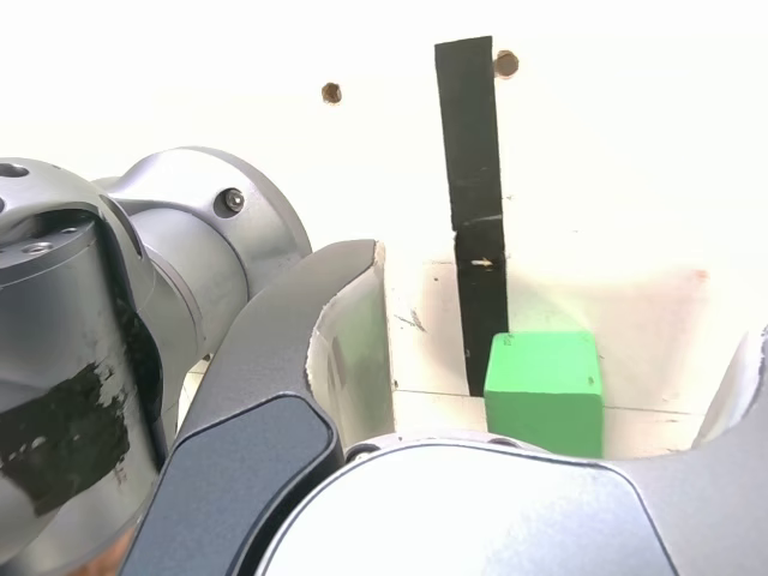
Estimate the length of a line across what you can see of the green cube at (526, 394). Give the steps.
True span ~ 3.9 cm
Endpoints: (484, 394), (603, 394)
Span in the image = 603 - 484 = 119 px
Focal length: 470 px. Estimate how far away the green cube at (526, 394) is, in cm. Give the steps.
Depth = focal length * true span / span in the image = 470 * 3.9 / 119 = 15.4 cm
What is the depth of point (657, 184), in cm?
15.7
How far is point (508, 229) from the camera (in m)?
0.18
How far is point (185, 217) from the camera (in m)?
0.19
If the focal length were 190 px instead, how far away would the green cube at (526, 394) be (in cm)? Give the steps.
Depth = focal length * true span / span in the image = 190 * 3.9 / 119 = 6.2 cm
